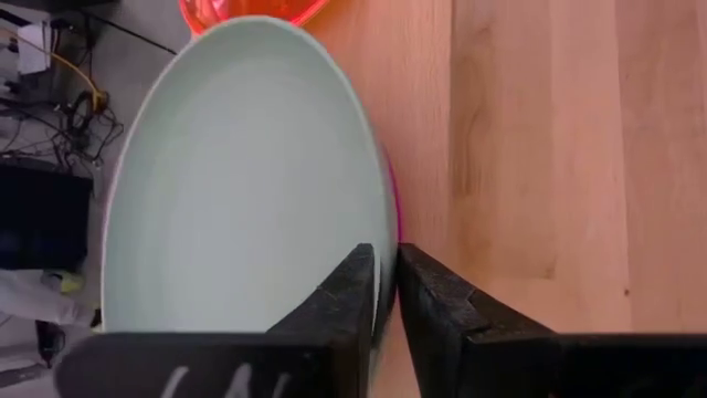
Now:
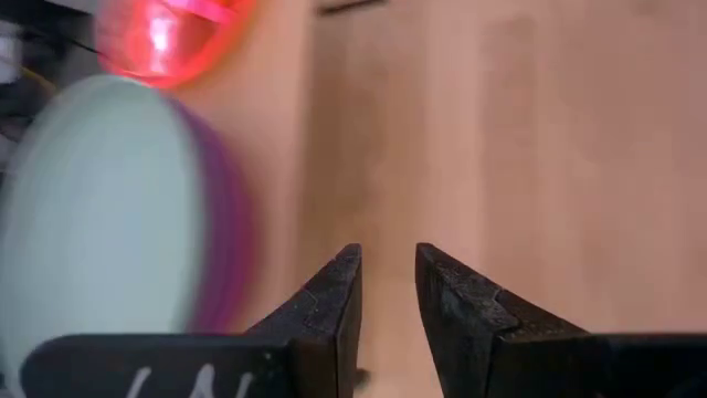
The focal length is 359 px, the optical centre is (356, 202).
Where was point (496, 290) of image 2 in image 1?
on the gripper
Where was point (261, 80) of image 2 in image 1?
[383, 23]
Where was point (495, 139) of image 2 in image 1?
[640, 98]
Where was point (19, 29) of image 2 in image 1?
[50, 18]
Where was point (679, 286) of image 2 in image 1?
out of view
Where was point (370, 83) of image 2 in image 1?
[468, 38]
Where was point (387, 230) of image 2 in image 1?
[499, 210]
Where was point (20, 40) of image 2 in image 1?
[52, 29]
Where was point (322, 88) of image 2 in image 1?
hidden
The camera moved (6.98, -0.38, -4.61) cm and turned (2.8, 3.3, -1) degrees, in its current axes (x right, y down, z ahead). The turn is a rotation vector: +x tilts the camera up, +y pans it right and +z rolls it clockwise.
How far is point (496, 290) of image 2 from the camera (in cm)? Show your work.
In image 1: it moves with the camera, so can't triangulate
Estimated depth: about 7.4 cm
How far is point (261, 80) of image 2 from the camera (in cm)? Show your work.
In image 1: (383, 23)
Lens distortion: small
With the camera's turn undone = (383, 23) rotated by (-2.8, -3.3, 1) degrees = (365, 45)
Shift in x = 365 - 261 = 104 px
Pixels from centre = 365 - 356 = 9 px
Depth = (focal length * move right - pixels from centre * move ahead) / shift = (359 * 6.98 - 9 * (-4.61)) / 104 = (2505.82 - (-41.49)) / 104 = 2547.31 / 104 = 24.5 cm
